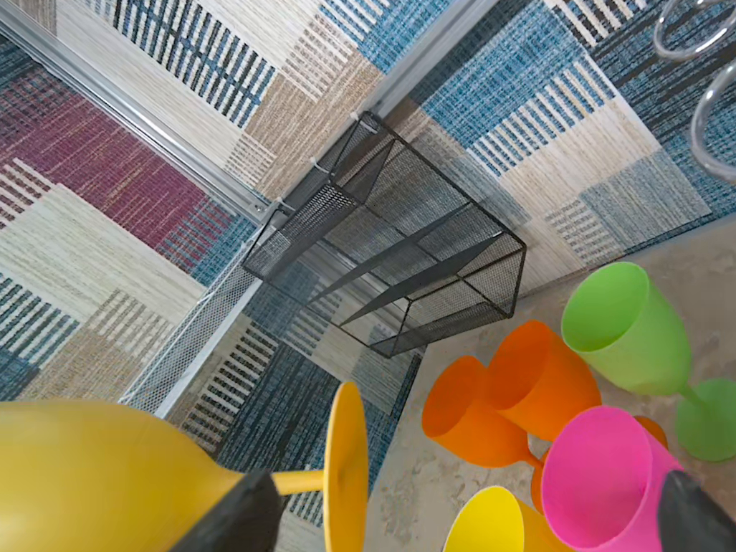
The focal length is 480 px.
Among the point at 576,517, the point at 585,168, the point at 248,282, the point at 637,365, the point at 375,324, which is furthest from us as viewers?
the point at 375,324

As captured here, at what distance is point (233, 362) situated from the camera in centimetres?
89.2

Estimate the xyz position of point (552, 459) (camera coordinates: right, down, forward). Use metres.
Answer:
(0.132, 0.120, 0.334)

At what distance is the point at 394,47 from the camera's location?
0.580 meters

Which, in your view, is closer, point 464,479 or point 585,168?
point 585,168

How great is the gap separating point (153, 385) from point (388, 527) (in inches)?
15.65

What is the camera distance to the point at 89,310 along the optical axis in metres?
0.814

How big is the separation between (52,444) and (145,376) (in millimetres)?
631

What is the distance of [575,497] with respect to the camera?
1.072 feet

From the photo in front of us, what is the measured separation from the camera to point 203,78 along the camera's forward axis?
0.764m

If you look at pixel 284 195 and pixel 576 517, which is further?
pixel 284 195

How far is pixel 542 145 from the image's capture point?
0.591 metres

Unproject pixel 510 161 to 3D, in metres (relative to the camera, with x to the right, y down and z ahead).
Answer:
(0.198, -0.147, 0.632)

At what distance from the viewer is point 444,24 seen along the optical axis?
471 millimetres

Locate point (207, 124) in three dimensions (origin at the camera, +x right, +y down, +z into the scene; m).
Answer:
(-0.254, -0.237, 0.847)

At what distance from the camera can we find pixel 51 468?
0.701 ft

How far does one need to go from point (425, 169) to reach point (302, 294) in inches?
15.53

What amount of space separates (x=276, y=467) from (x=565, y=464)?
63.6 centimetres

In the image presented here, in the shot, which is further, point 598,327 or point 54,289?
point 54,289

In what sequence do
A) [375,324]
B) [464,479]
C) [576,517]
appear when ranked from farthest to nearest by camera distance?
1. [375,324]
2. [464,479]
3. [576,517]

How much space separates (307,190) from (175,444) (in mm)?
599

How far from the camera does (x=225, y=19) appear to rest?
657mm

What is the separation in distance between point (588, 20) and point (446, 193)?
307 millimetres
